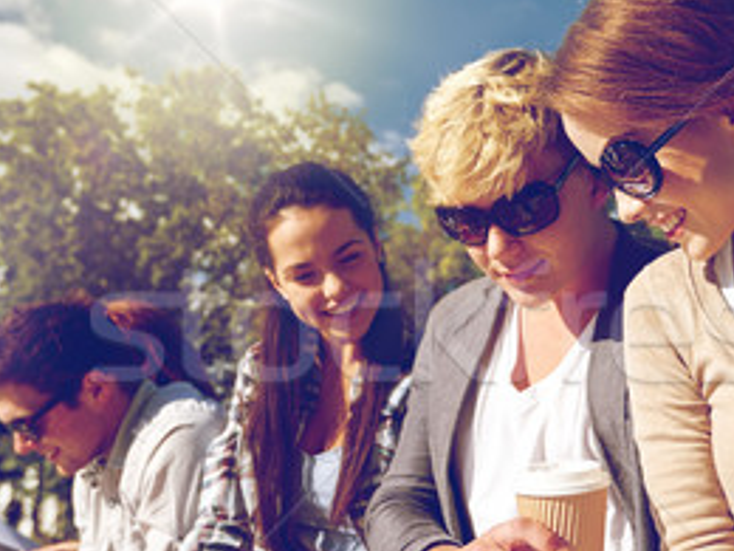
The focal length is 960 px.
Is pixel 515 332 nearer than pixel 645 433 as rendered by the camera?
No

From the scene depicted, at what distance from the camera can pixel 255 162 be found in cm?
1989

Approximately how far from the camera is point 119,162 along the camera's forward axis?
19.9 meters

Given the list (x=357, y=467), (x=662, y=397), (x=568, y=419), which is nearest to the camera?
(x=662, y=397)

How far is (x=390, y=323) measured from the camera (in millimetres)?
3552

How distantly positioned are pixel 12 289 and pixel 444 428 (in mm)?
18335

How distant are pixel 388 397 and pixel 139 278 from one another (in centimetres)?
1624

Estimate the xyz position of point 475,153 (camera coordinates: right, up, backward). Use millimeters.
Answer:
(308, 339, -2707)

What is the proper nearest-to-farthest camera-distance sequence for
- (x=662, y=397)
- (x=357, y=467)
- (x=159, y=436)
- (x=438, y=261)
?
(x=662, y=397) → (x=357, y=467) → (x=159, y=436) → (x=438, y=261)

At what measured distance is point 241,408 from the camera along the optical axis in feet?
11.9

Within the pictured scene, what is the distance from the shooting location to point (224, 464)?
349 centimetres

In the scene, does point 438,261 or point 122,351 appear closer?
point 122,351

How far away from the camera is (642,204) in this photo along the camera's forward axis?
6.59 feet

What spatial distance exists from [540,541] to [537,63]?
1.50 m

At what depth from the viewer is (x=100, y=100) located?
20384 millimetres

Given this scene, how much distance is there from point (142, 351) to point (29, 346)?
0.46 m

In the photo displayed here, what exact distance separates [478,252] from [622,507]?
850 mm

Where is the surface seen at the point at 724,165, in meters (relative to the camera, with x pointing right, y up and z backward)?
(0.75, 0.23, -1.98)

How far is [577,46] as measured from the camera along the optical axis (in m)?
2.09

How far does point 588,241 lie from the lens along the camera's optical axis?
8.74 feet

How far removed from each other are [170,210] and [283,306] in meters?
16.1

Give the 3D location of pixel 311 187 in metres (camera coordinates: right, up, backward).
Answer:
(-0.19, 0.32, -3.60)

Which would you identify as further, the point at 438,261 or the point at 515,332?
the point at 438,261
